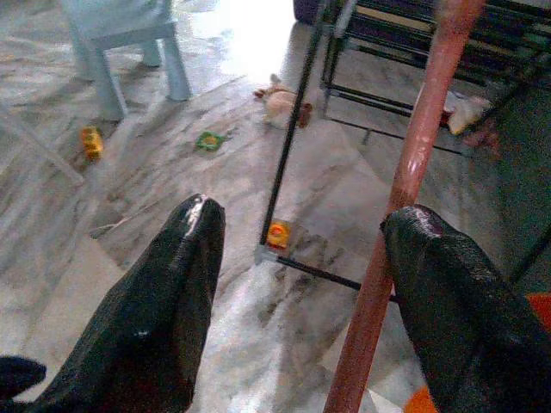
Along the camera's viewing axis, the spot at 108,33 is 0.922 metres out.
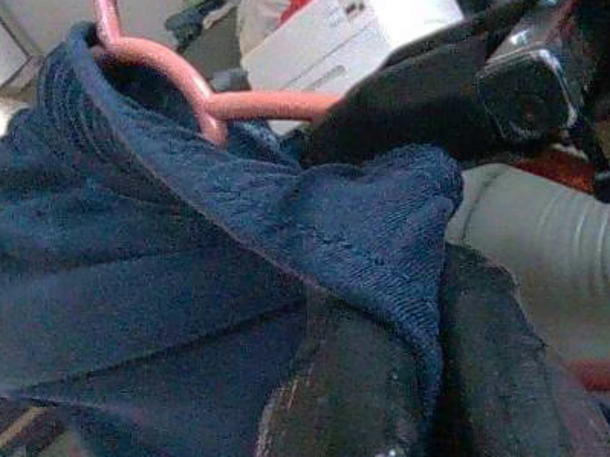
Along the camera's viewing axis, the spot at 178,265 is 0.143 metres out.
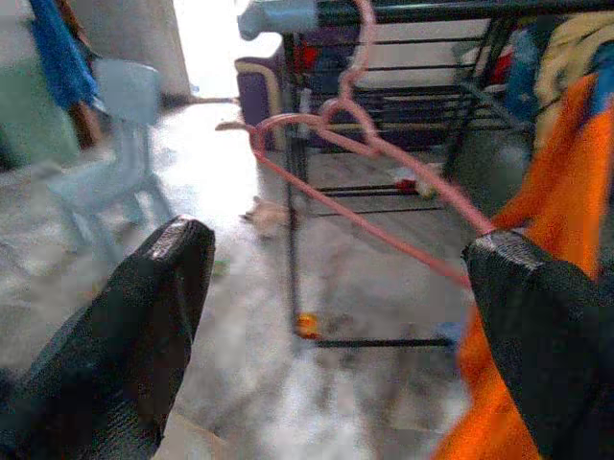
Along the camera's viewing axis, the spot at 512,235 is 0.089 metres out.
